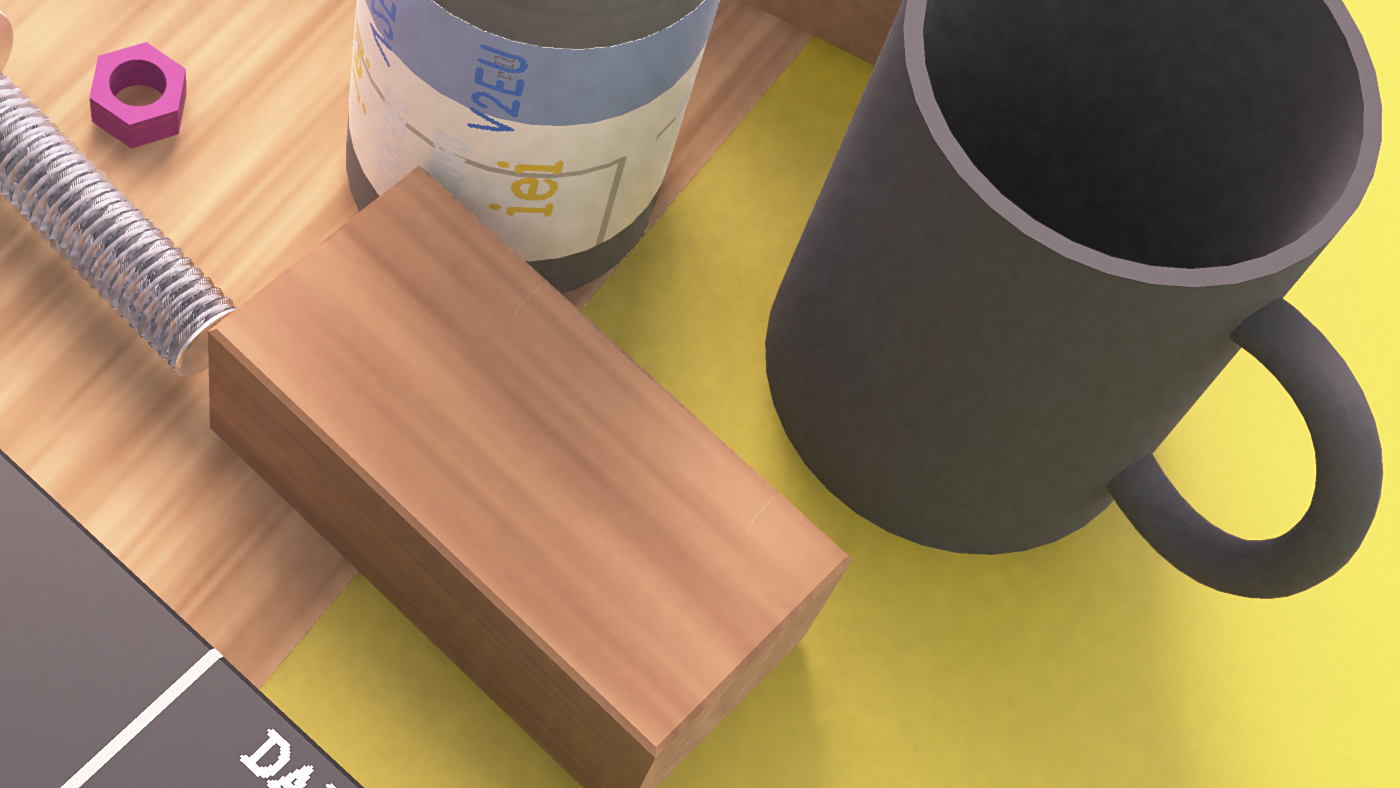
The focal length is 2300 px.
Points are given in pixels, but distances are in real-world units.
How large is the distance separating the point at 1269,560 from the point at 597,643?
0.365 ft

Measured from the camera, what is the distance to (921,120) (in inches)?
13.29

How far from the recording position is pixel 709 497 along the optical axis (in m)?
0.37

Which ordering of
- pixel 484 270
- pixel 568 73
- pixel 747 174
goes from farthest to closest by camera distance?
1. pixel 747 174
2. pixel 484 270
3. pixel 568 73

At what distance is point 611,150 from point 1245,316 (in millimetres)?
109

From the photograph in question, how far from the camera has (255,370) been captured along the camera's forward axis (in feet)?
1.21

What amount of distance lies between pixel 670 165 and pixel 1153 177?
0.305 feet

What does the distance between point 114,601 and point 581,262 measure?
14.0 cm

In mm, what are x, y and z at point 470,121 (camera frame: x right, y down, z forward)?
(-38, -45, 376)

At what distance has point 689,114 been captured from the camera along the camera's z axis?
1.485 ft

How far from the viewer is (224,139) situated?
43.1cm

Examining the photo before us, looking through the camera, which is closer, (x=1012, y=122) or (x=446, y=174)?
(x=446, y=174)

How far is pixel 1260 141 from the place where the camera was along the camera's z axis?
0.39 m

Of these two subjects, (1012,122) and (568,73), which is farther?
(1012,122)

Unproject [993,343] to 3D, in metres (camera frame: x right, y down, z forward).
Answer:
(0.046, -0.008, 0.356)

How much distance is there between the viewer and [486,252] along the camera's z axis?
0.39m

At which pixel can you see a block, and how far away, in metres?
(517,486), 0.368 metres

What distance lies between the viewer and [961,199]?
336 mm
